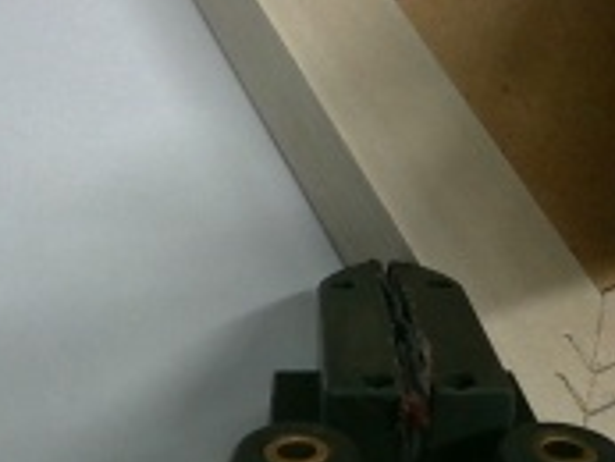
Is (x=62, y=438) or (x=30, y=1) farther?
(x=30, y=1)

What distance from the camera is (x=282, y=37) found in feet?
0.396

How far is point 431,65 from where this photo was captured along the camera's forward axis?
0.379 feet

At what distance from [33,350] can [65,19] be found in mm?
64

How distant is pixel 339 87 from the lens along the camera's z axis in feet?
0.387

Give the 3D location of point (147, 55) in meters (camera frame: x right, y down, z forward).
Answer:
(-0.028, -0.031, 0.140)

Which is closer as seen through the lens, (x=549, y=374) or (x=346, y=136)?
(x=549, y=374)

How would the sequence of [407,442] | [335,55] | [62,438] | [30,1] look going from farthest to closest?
1. [30,1]
2. [335,55]
3. [62,438]
4. [407,442]

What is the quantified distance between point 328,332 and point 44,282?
1.91 inches

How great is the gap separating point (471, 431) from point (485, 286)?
0.070 feet

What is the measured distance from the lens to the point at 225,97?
138mm

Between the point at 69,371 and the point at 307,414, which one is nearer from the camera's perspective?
the point at 307,414

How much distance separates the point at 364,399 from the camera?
0.248 feet

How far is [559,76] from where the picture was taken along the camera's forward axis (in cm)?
14.1

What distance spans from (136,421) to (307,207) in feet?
0.149

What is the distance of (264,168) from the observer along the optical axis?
131mm

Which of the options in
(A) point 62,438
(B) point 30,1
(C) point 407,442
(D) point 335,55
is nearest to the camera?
(C) point 407,442

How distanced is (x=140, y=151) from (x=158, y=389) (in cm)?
4.2

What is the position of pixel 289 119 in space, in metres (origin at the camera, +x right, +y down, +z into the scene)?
(-0.003, -0.018, 0.126)

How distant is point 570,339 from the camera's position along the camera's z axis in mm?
90

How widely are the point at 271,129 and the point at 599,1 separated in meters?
0.072

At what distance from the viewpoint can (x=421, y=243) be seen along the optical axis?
9.2 centimetres

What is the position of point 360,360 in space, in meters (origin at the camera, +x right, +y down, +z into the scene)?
(0.006, 0.014, 0.081)
